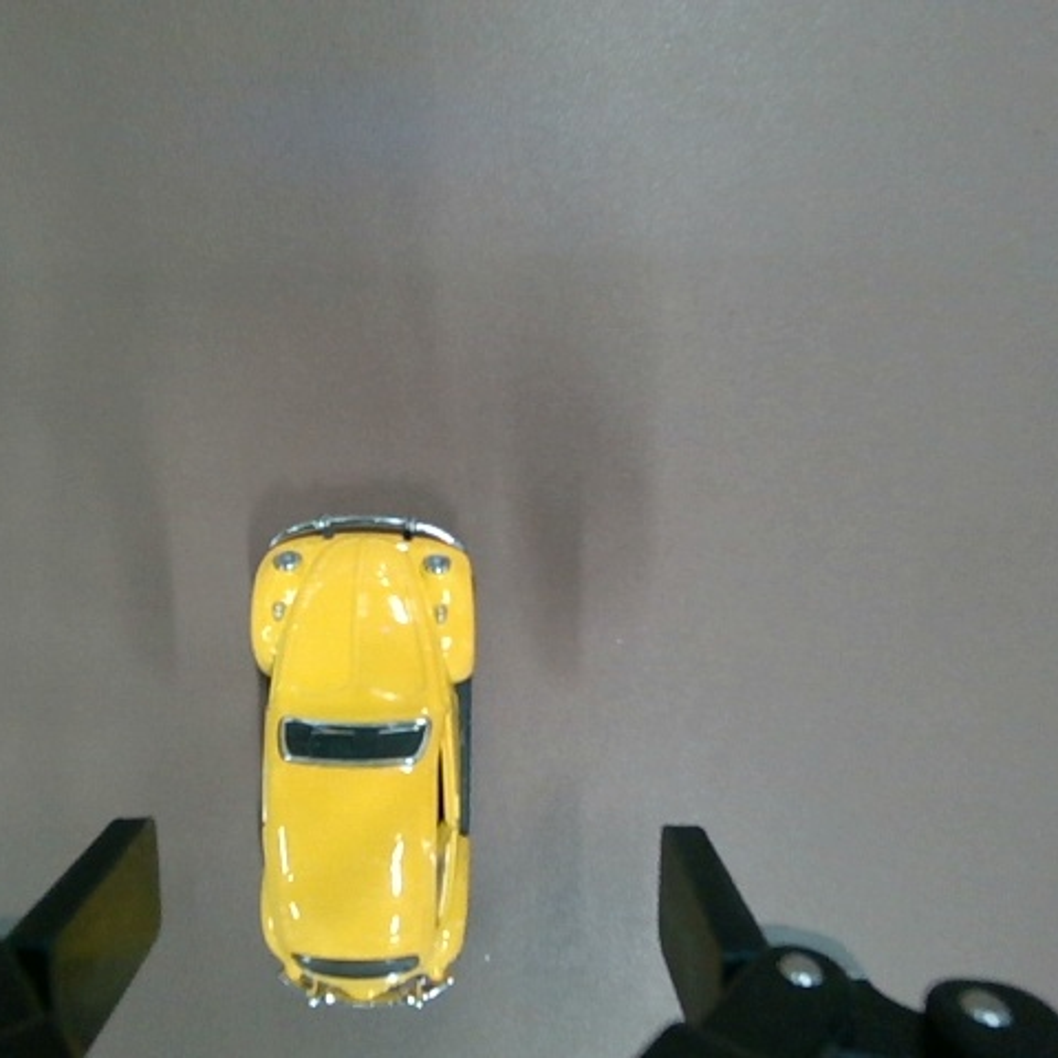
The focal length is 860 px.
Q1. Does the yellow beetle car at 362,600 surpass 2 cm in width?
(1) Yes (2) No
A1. 1

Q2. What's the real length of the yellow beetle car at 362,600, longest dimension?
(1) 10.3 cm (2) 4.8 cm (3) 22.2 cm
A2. 1

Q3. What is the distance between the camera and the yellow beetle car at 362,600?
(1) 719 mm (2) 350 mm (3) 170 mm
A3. 3

